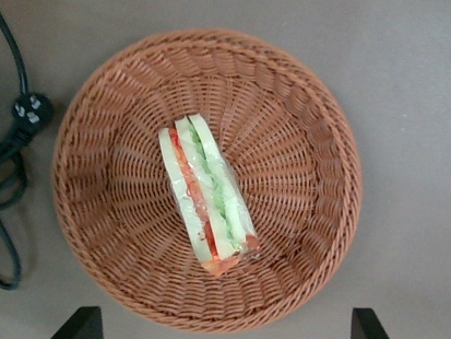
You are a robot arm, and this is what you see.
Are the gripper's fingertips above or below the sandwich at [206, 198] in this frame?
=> below
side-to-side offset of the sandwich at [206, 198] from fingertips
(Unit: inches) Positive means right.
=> -1.3
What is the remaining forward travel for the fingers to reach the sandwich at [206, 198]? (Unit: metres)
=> 0.194
